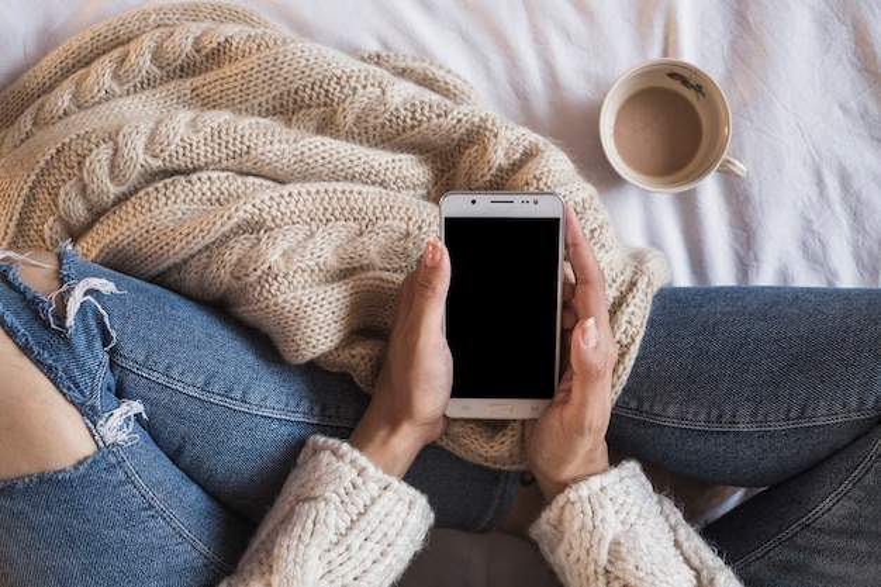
[request] I'd like to know the width of the white smartphone. Report lengths in cm.
[reply] 6.9cm
[request] Quick check: width of the white coffee mug in cm?
[reply] 9.3cm
[request] In the actual world, the white smartphone near x=503, y=301 is how far from the white coffee mug near x=666, y=127 in cm?
[reply] 20.4cm
[request] Along whichever side is longest, how long is the white smartphone in cm?
[reply] 13.9cm
